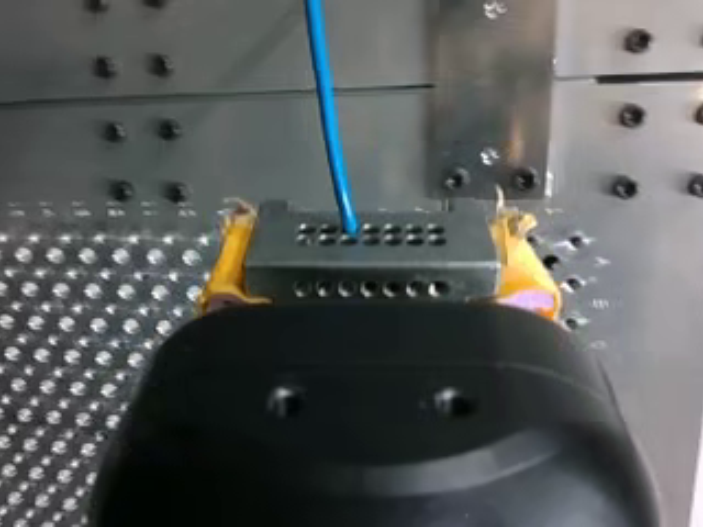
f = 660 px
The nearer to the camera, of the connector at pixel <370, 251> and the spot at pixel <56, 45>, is the connector at pixel <370, 251>.
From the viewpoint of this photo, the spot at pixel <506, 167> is 0.293m away.
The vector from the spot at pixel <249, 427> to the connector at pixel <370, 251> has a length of 0.051m.
